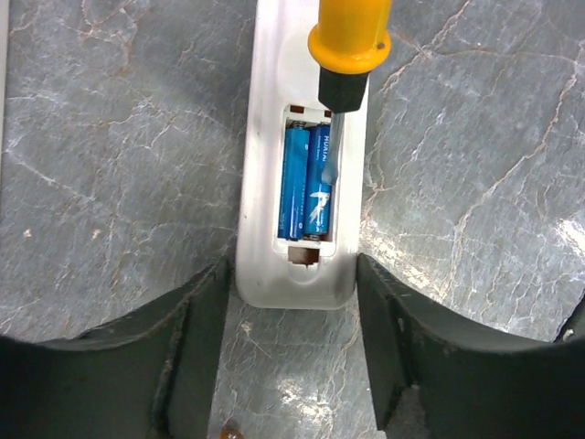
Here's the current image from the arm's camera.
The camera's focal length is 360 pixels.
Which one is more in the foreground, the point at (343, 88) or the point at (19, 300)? The point at (343, 88)
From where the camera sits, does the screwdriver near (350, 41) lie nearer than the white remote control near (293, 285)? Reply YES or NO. YES
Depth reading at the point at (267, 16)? 5.4 inches
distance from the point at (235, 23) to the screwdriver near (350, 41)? 3.9 inches
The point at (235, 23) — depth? 6.1 inches
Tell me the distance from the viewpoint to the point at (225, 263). 5.6 inches
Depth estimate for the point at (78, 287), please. 5.7 inches
